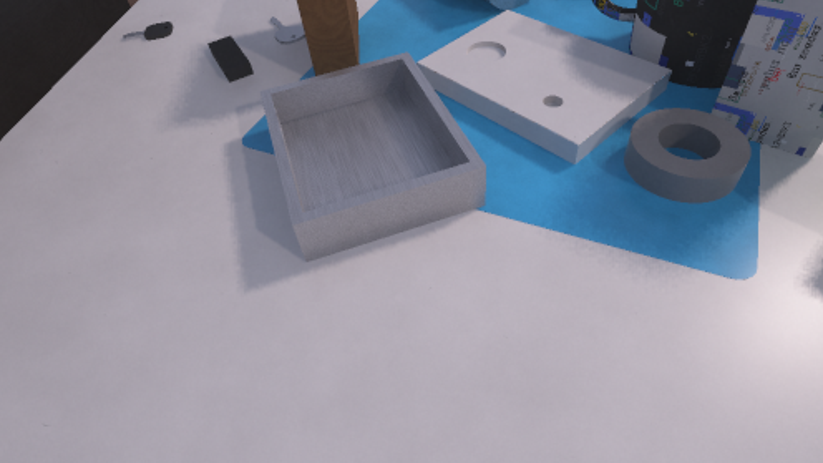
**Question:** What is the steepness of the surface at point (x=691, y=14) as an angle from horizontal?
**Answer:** 89°.

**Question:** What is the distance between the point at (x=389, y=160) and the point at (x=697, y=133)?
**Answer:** 7.3 inches.

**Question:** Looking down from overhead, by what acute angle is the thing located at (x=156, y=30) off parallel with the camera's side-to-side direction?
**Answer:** 12°.

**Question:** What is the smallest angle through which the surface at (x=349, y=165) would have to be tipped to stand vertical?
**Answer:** 90°.

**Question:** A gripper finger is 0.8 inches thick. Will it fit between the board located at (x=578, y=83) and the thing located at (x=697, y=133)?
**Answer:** Nope.

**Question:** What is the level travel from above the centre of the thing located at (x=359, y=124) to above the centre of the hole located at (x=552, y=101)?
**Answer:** 5.0 inches.

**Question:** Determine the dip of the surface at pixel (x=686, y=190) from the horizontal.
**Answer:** 90°.

